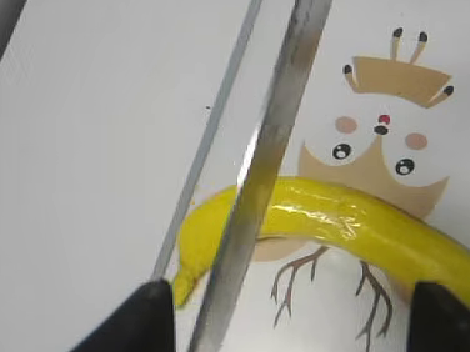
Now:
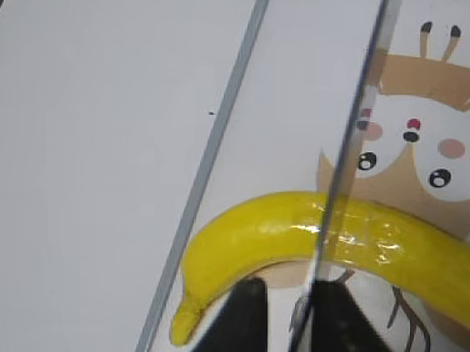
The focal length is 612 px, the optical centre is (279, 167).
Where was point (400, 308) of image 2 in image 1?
[367, 279]
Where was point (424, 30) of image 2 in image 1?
[395, 35]
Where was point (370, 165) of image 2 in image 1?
[345, 154]
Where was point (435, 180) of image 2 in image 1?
[401, 168]
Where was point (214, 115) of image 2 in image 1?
[210, 109]
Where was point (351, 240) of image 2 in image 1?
[323, 219]
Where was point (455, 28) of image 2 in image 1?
[423, 34]
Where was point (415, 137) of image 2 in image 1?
[385, 131]
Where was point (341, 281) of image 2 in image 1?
[317, 257]
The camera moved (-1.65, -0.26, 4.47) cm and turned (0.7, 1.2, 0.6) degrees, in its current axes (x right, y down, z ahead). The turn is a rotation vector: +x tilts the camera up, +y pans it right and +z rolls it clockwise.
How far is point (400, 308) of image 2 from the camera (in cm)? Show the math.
In image 1: (367, 279)
Lens distortion: small
With the camera's turn undone = (367, 279) rotated by (-0.7, -1.2, -0.6) degrees = (355, 286)
Disparity in x = 355 − 400 = -45 px
Pixels from centre = 355 − 279 = 76 px
Depth = (focal length × move right − pixels from centre × move ahead) / disparity = (612 × (-1.65) − 76 × 4.47) / (-45) = (-1009.8 − 339.72) / (-45) = -1349.52 / (-45) = 30.0 cm
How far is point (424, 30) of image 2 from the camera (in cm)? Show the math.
In image 1: (395, 35)
Lens distortion: small
With the camera's turn undone = (395, 35) rotated by (-0.7, -1.2, -0.6) degrees = (380, 42)
Disparity in x = 380 − 424 = -44 px
Pixels from centre = 380 − 279 = 101 px
Depth = (focal length × move right − pixels from centre × move ahead) / disparity = (612 × (-1.65) − 101 × 4.47) / (-44) = (-1009.8 − 451.47) / (-44) = -1461.27 / (-44) = 33.2 cm
